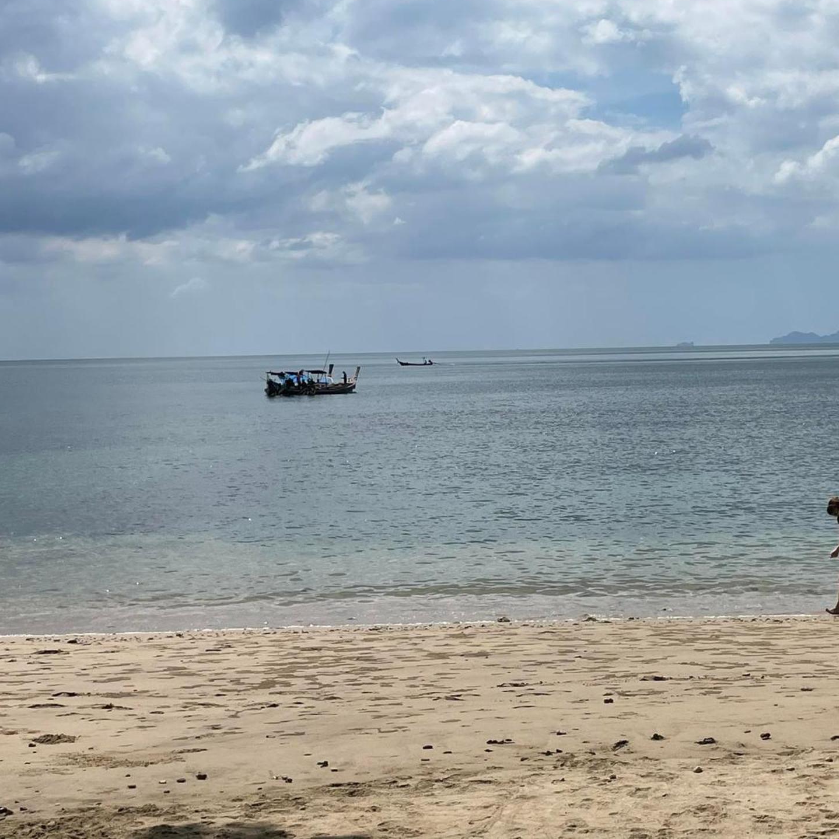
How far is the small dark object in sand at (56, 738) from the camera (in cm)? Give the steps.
Edge pixels: (32, 739), (76, 739)
Physical span ≈ 33.9 cm
Apparent span = 76 - 32 = 44 px
Focal length ≈ 1150 px
Depth = focal length * physical span / apparent span = 1150 * 33.9 / 44 = 886.0 cm
